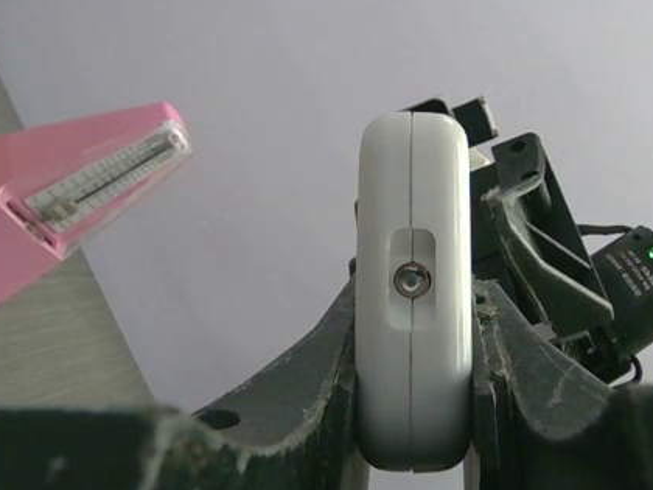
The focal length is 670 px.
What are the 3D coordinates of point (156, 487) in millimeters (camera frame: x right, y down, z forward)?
(-9, 13, 38)

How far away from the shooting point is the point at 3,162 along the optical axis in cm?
56.6

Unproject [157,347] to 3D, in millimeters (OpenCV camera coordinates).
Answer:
(-194, 120, 846)

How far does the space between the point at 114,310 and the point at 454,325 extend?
2.639 feet

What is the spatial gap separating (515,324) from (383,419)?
0.030m

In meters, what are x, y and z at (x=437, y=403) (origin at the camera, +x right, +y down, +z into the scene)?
(0.016, 0.022, 0.094)

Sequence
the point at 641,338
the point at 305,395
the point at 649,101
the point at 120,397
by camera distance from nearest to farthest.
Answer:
1. the point at 305,395
2. the point at 641,338
3. the point at 120,397
4. the point at 649,101

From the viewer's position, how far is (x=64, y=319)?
703 mm

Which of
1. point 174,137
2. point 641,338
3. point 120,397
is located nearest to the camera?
point 641,338

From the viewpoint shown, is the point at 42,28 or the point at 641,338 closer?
the point at 641,338

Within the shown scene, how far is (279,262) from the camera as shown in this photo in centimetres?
85.2

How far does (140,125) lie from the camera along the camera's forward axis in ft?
1.844

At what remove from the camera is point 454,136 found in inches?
3.93

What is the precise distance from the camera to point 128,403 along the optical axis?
0.753 metres

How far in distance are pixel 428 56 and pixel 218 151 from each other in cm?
29.4

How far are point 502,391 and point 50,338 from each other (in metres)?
0.636

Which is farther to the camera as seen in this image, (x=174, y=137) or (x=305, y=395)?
(x=174, y=137)

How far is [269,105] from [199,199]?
0.483ft

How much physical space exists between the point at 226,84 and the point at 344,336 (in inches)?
31.69

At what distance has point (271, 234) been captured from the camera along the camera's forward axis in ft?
2.805

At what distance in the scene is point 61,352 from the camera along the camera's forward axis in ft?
2.188

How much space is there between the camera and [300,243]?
0.852 m
